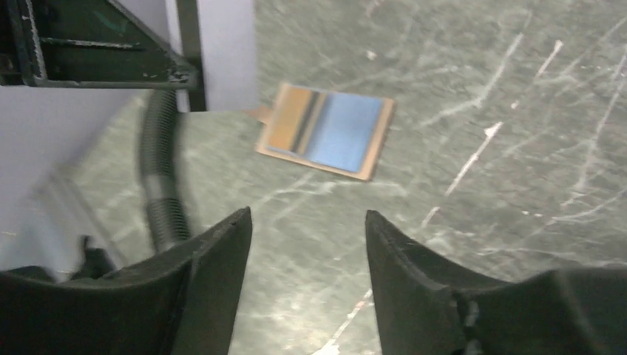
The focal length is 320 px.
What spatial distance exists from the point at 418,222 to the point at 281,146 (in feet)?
0.632

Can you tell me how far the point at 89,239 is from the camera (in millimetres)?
474

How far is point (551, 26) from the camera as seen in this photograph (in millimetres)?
355

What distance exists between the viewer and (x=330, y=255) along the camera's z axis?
0.360 m

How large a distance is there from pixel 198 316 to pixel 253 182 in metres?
0.342

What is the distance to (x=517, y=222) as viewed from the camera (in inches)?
12.22

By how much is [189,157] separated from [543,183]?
0.441 m

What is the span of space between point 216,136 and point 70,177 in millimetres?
295

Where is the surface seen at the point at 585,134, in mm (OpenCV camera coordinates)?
(263, -41, 314)

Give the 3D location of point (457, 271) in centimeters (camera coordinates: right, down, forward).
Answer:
(3.3, 2.3, 7.7)

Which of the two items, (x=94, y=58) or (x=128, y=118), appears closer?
(x=94, y=58)

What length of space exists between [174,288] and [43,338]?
0.097 ft

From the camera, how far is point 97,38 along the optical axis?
18.2 cm

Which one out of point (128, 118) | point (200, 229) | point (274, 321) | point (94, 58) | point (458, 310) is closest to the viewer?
point (458, 310)

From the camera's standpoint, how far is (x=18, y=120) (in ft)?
1.557

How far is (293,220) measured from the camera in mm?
387

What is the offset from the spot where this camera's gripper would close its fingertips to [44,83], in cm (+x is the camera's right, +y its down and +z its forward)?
(-14.1, -6.8, 2.0)

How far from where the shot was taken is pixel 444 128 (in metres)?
0.361

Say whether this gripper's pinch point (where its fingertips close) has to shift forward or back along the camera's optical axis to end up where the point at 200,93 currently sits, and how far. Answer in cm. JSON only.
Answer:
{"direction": "forward", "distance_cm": 6.5}

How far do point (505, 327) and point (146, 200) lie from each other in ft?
1.471

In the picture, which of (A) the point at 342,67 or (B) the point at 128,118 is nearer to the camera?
(A) the point at 342,67

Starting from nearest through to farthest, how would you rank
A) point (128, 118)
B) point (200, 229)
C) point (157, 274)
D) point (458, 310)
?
point (458, 310) → point (157, 274) → point (200, 229) → point (128, 118)

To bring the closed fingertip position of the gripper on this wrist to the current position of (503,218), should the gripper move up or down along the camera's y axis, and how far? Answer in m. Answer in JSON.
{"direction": "down", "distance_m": 0.023}

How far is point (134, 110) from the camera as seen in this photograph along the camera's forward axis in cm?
53.9

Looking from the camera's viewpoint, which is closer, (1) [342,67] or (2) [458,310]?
(2) [458,310]

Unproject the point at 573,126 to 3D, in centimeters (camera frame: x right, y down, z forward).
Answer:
(25.5, -5.0, 31.9)

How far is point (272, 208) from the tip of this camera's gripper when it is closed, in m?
0.258
